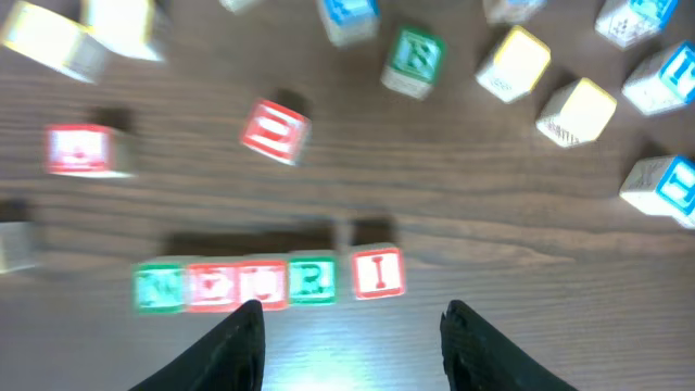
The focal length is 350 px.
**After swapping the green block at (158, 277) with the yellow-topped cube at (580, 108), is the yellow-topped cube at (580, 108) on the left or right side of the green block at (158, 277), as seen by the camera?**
left

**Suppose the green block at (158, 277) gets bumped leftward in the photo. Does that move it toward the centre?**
no

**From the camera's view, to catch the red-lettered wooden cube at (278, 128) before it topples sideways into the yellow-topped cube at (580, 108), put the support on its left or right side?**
right

